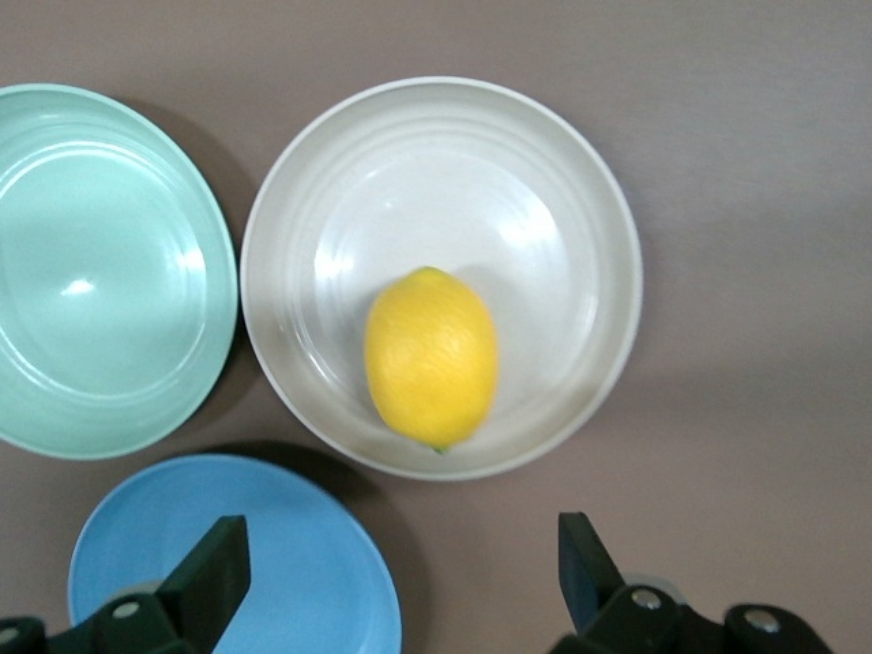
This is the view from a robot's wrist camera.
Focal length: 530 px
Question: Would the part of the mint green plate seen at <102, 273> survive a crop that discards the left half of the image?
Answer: No

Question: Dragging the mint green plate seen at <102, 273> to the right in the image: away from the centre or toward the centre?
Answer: Toward the centre

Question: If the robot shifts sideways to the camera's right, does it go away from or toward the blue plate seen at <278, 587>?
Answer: Away from

